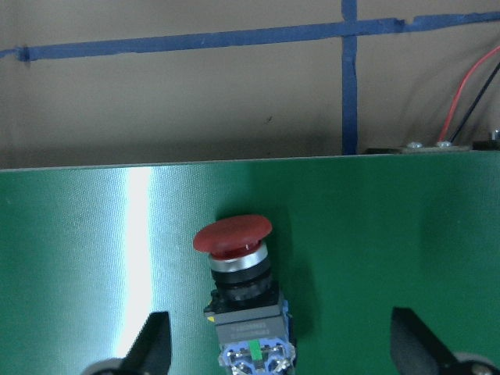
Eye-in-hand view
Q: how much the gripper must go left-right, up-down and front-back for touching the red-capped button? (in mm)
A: left: 21, up: 31, forward: 19
